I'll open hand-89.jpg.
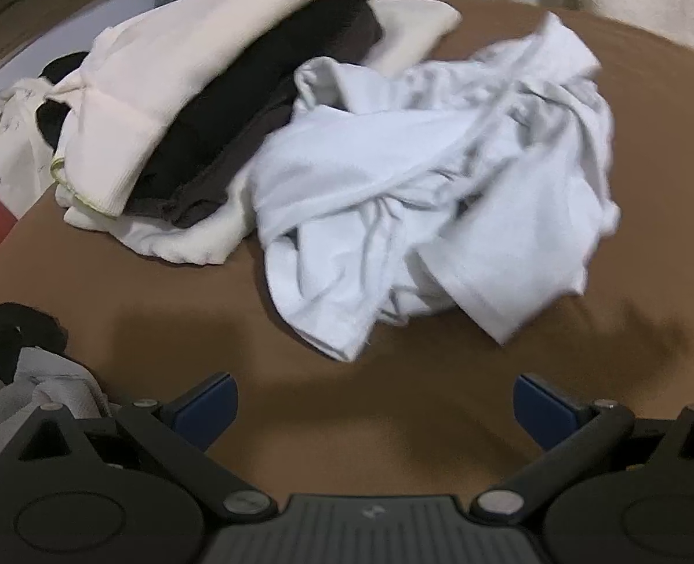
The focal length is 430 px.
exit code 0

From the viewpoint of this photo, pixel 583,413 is 4 inches away.
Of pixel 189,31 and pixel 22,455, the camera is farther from pixel 189,31.
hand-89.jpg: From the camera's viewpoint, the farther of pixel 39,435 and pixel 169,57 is pixel 169,57.
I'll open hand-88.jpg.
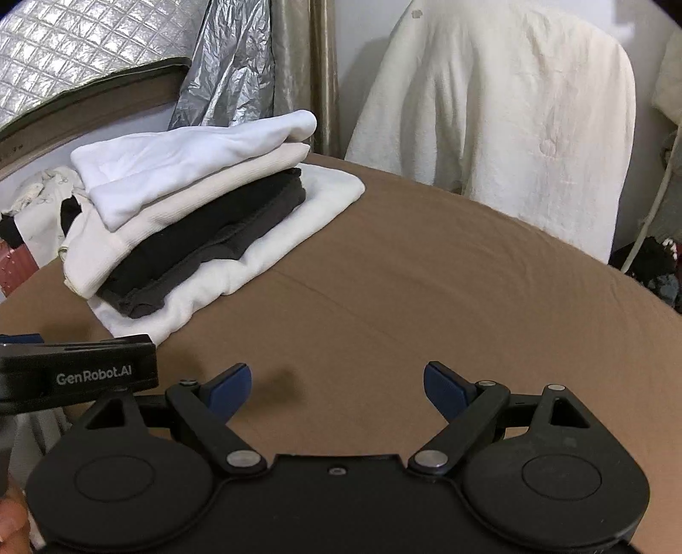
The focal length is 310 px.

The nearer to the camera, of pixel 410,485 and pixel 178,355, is pixel 410,485.
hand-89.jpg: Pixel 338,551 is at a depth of 2 inches.
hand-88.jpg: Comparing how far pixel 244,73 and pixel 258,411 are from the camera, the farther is pixel 244,73.
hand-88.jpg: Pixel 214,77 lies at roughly 33 inches from the camera.
